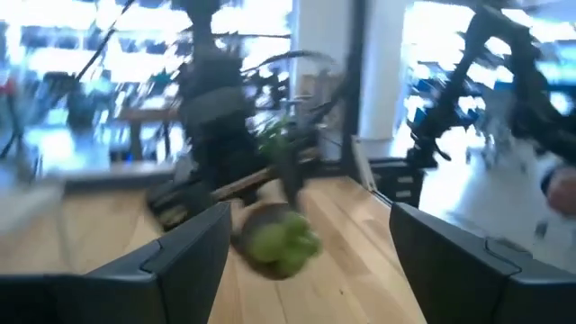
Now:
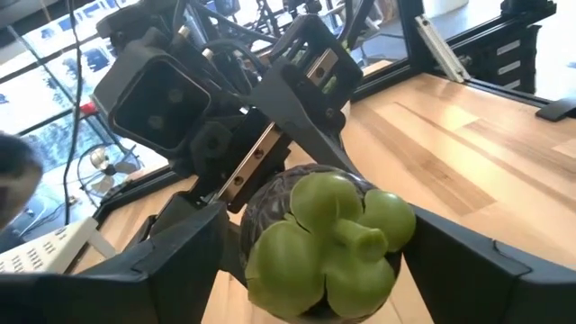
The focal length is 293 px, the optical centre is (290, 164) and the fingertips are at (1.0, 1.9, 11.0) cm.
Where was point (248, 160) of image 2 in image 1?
[246, 180]
